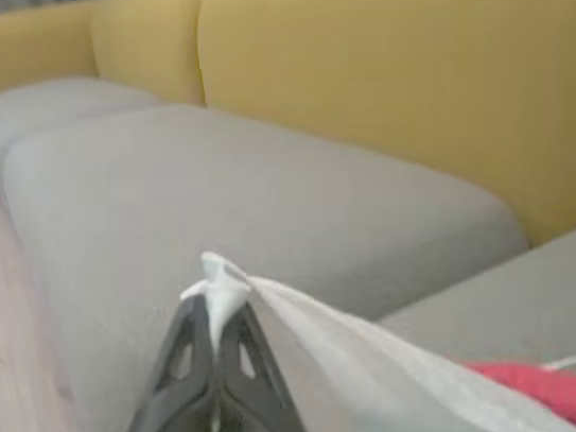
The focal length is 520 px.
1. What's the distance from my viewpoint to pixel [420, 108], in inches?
34 in.
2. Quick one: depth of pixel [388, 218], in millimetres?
633 mm or so.
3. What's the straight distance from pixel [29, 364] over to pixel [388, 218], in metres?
roughly 0.78 m
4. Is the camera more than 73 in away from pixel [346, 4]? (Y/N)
N
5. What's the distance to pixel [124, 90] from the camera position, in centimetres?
Roughly 181 cm.
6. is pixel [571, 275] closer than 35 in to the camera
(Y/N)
Y
